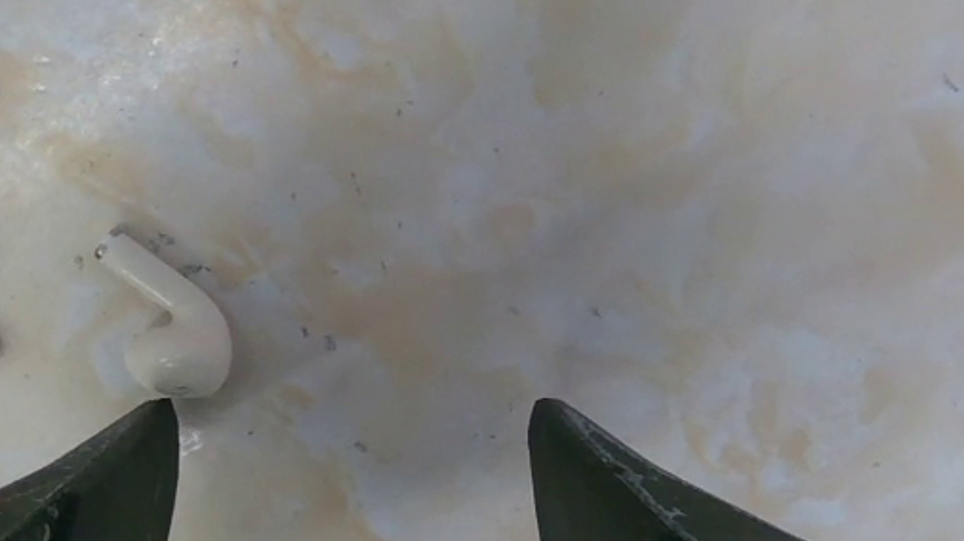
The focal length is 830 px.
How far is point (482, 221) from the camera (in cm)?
14.6
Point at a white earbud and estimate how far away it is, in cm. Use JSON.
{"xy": [176, 357], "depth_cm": 15.0}
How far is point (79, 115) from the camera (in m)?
0.135
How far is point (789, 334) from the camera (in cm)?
15.7
